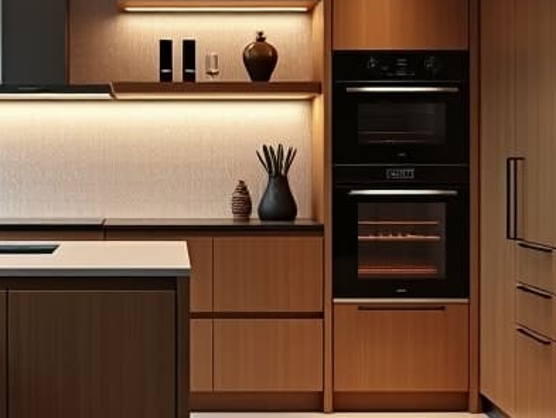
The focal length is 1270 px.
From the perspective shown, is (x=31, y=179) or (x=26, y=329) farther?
(x=31, y=179)

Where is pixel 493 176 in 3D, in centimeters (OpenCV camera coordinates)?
(97, -15, 587)

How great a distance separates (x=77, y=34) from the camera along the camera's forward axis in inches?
255

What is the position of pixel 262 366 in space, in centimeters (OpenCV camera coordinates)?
(-8, 74, 606)

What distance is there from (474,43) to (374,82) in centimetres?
50

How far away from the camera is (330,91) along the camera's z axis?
6.05 m

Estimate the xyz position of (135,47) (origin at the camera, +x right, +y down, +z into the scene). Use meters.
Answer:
(-0.74, -0.83, 6.50)

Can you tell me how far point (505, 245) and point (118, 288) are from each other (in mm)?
2454

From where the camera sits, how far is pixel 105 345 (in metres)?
3.58

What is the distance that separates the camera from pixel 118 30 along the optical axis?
6.48 meters

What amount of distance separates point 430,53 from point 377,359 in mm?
1468

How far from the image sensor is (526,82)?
17.2 ft

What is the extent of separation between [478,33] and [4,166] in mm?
2463

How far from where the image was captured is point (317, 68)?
622 cm

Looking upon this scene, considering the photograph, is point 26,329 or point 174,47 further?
point 174,47

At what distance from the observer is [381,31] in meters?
6.07

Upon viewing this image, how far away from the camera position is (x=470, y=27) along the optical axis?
609 centimetres

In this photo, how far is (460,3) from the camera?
20.0 feet

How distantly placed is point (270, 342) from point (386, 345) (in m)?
0.55

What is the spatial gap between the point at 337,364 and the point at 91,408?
2.64 m
